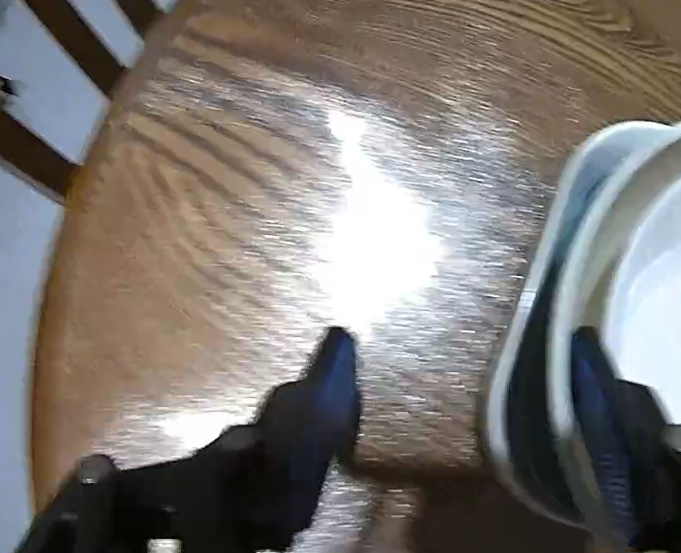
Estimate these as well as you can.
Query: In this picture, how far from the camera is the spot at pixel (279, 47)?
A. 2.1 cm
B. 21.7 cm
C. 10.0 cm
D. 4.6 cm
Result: B. 21.7 cm
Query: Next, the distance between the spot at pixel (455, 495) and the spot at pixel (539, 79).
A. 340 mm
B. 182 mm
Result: B. 182 mm
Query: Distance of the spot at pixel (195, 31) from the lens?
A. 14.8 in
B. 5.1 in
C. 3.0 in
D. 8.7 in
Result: D. 8.7 in
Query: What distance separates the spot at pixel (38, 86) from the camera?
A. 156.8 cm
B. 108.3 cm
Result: B. 108.3 cm
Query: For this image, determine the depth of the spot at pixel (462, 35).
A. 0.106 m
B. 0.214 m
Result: B. 0.214 m
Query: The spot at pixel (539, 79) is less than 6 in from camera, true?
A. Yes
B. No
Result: B. No
